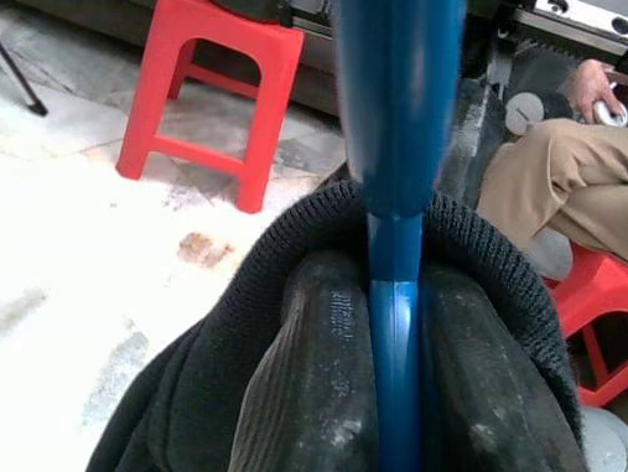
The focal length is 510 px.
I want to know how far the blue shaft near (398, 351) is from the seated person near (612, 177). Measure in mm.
Roughly 907 millimeters.
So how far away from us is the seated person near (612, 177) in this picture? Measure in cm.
Roughly 81.9 centimeters.
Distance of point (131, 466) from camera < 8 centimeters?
No.
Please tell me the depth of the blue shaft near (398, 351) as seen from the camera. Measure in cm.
Roughly 7.1 centimeters.
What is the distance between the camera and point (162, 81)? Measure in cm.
Roughly 102.7 centimeters.
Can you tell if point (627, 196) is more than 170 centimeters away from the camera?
No.
